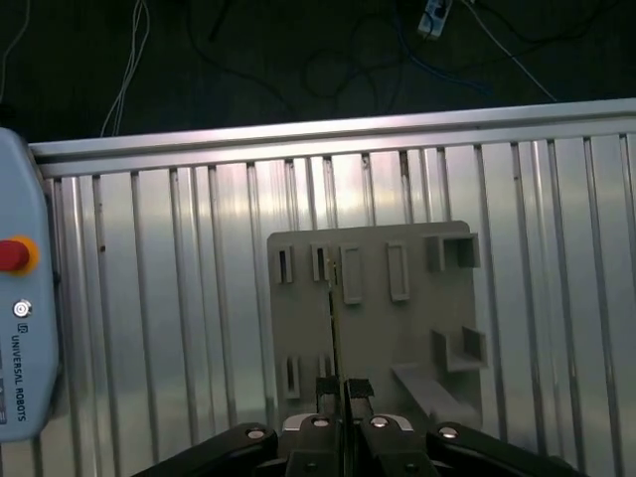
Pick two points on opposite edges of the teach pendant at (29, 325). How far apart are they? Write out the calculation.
Actual size ≈ 27.1 cm
Edges: (29, 152), (29, 438)
Size in the image = 438 − 152 = 286 px
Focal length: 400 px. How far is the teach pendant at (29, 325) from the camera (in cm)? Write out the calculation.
Distance = focal length × actual size ÷ size in the image = 400 × 27.1 ÷ 286 = 37.9 cm
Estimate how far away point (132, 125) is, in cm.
123.1
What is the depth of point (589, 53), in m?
1.29
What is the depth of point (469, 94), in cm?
126.3
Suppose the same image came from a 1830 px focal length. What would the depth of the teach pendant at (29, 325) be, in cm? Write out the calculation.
Distance = focal length × actual size ÷ size in the image = 1830 × 27.1 ÷ 286 = 173.4 cm
